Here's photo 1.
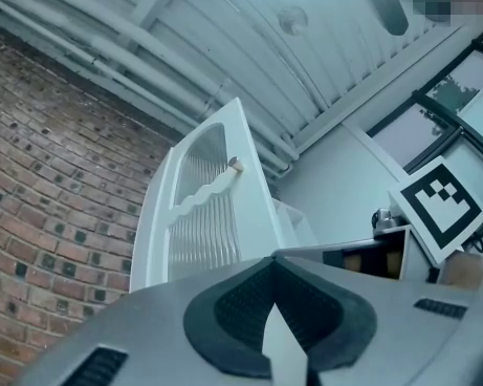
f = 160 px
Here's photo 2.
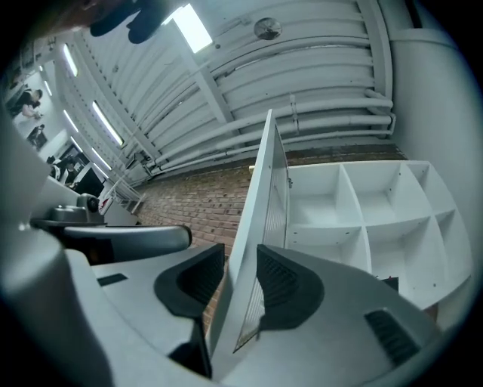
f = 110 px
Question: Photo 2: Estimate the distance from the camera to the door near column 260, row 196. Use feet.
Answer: 0.5

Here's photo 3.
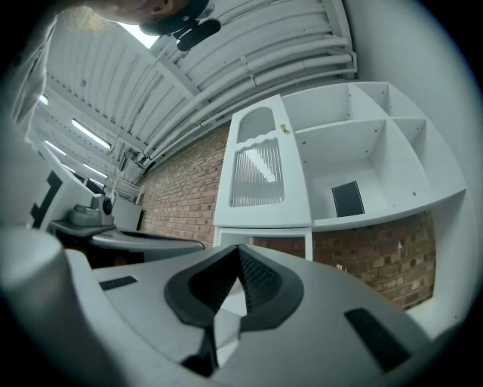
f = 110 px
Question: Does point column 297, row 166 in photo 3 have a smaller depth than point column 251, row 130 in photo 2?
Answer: Yes

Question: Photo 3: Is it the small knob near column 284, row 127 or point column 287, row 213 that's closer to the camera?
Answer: point column 287, row 213

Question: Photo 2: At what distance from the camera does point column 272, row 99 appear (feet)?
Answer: 3.5

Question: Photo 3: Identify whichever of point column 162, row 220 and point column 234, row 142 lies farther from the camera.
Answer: point column 162, row 220

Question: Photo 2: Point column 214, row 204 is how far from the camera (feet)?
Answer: 3.5

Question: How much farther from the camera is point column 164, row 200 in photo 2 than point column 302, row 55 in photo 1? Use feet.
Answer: 1.8

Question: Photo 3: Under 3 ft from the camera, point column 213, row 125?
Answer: No

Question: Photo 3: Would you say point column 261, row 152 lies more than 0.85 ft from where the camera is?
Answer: Yes

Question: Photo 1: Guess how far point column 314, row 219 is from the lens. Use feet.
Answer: 4.5

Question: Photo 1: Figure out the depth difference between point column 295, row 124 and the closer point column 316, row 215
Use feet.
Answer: 0.9

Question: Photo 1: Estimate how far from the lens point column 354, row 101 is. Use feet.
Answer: 4.0

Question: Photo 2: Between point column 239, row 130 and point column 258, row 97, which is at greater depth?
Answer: point column 239, row 130

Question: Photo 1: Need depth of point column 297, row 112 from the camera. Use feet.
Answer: 5.0

